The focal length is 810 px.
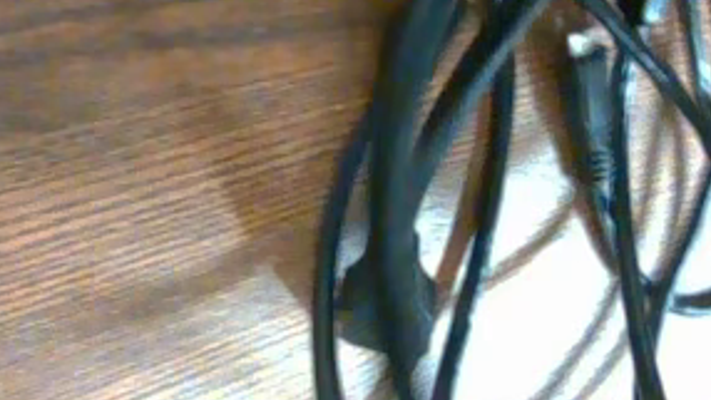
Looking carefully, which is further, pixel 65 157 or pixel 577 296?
pixel 577 296

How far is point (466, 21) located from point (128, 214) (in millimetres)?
97

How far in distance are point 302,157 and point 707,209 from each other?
16.1cm

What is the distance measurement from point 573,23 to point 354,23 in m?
0.074

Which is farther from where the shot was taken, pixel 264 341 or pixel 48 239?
pixel 264 341

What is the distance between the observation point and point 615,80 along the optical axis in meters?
0.234

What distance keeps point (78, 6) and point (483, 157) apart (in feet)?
0.362

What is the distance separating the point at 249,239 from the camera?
0.582ft

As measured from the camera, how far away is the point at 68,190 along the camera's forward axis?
0.501 ft

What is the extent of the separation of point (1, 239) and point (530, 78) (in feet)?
0.457

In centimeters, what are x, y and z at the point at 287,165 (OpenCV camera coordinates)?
(-1.5, -0.8, 17.9)

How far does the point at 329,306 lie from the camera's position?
188 millimetres

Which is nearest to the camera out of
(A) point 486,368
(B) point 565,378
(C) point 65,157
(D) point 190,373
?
(C) point 65,157

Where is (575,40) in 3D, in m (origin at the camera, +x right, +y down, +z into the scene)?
(0.061, -0.045, 0.224)

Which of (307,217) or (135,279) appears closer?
(135,279)

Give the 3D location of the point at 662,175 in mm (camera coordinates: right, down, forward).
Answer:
(97, -8, 259)

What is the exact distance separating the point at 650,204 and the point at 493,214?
6.9cm

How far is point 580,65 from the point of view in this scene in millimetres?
226

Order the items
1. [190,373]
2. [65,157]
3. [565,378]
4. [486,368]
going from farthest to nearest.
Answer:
[565,378], [486,368], [190,373], [65,157]

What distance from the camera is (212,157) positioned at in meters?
0.169

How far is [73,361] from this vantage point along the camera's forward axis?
15.9cm

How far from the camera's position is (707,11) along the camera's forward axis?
0.259 metres

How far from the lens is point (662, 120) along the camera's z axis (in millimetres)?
255
